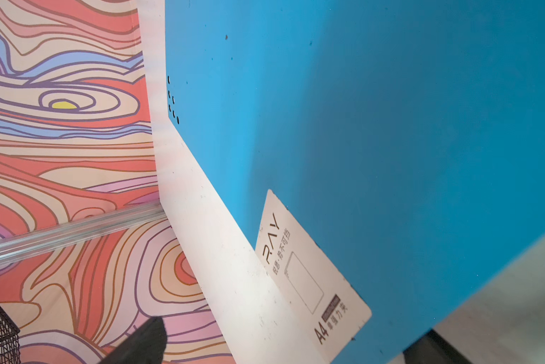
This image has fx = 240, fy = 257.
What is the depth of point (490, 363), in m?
0.092
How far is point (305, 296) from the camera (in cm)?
13.0
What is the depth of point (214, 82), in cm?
16.6
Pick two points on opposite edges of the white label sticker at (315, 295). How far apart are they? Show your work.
Physical size ≈ 7.8 cm
Edge pixels: (260, 227), (351, 338)
Size in the image = sqrt((351 - 260)^2 + (338 - 227)^2) = 144 px
